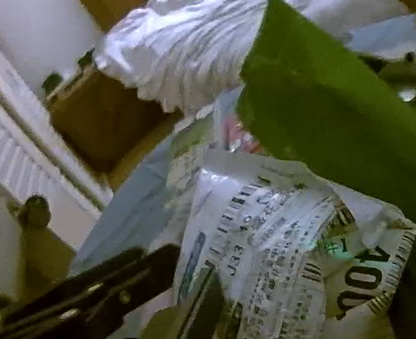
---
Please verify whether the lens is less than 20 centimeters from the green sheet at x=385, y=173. Yes
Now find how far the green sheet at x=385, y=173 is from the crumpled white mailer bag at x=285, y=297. Approximately 6.1 centimeters
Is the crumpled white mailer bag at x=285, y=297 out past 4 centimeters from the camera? Yes
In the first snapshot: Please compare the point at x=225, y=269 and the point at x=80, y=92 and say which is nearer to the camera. The point at x=225, y=269
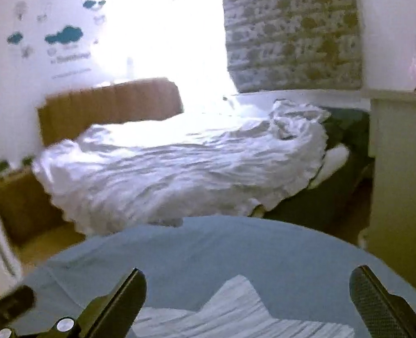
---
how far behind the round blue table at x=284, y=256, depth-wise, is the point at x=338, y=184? Approximately 78.0 centimeters
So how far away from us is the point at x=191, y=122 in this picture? Approximately 231.8 centimeters
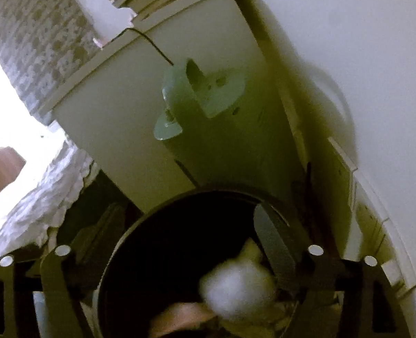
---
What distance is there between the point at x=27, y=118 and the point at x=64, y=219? Approximately 196.7 centimeters
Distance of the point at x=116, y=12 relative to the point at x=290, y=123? Approximately 152.6 centimeters
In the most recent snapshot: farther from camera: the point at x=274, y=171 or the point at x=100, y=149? The point at x=100, y=149
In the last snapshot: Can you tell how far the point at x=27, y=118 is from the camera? Approximately 172.8 centimeters
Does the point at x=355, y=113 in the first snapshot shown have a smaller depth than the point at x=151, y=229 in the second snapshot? Yes
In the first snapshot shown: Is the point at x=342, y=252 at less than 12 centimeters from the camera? Yes
